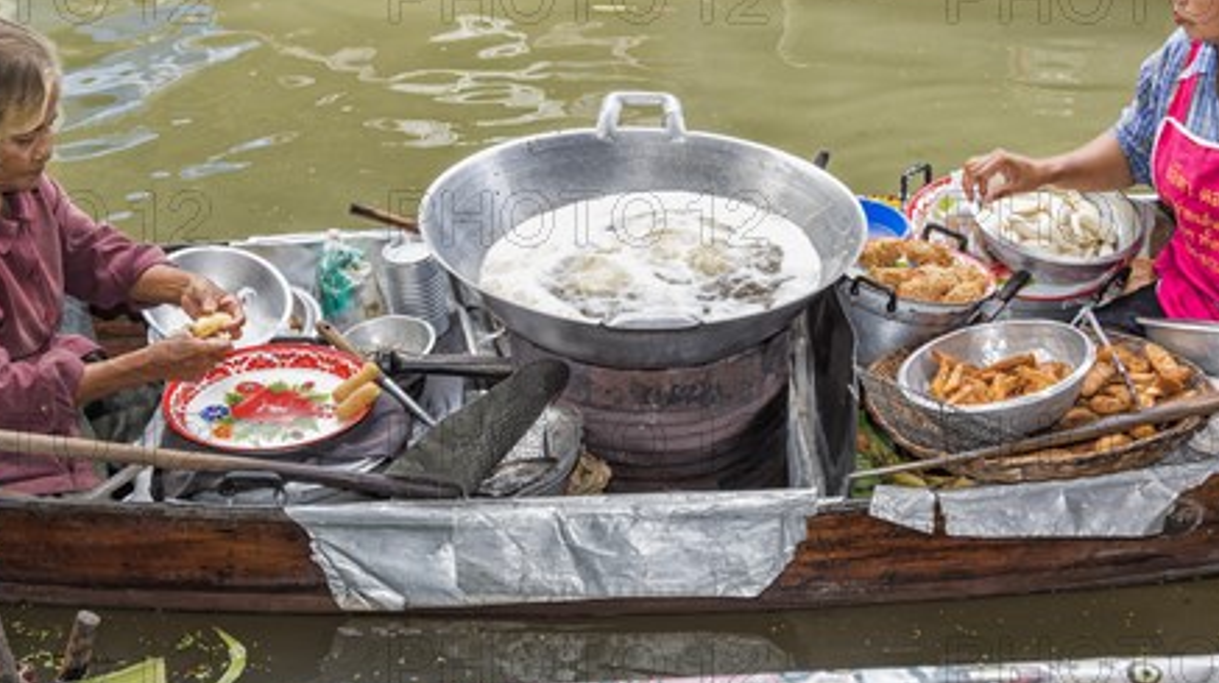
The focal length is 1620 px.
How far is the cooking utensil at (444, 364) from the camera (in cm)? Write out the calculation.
Opposite edges: (375, 361), (516, 367)
Actual size ≈ 35.1 cm
Apparent size = √((516 - 375)² + (367 - 361)²) = 141 px
Depth = focal length · actual size / apparent size = 1620 · 35.1 / 141 = 403.3 cm
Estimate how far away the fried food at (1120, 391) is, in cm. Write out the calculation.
Opposite edges: (1146, 340), (1083, 456)
Actual size ≈ 32.1 cm
Apparent size = √((1146 - 1083)² + (456 - 340)²) = 132 px
Depth = focal length · actual size / apparent size = 1620 · 32.1 / 132 = 394.0 cm
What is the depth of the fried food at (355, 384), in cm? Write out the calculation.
Opposite edges: (333, 400), (376, 365)
Actual size ≈ 13.4 cm
Apparent size = √((376 - 333)² + (400 - 365)²) = 55 px
Depth = focal length · actual size / apparent size = 1620 · 13.4 / 55 = 394.7 cm
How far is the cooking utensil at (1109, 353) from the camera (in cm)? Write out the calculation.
Opposite edges: (1087, 307), (1135, 408)
Actual size ≈ 27.8 cm
Apparent size = √((1135 - 1087)² + (408 - 307)²) = 112 px
Depth = focal length · actual size / apparent size = 1620 · 27.8 / 112 = 402.1 cm
